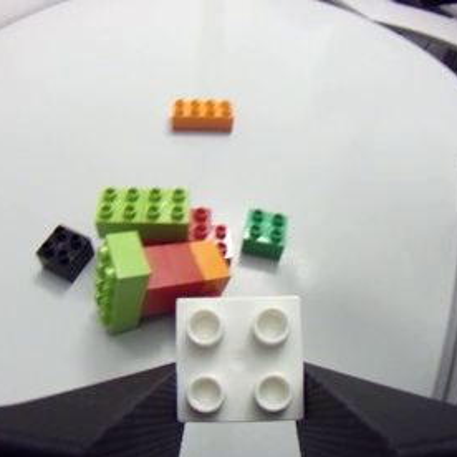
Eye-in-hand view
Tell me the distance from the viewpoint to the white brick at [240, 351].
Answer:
It's 9.2 cm away.
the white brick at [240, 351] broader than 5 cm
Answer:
No
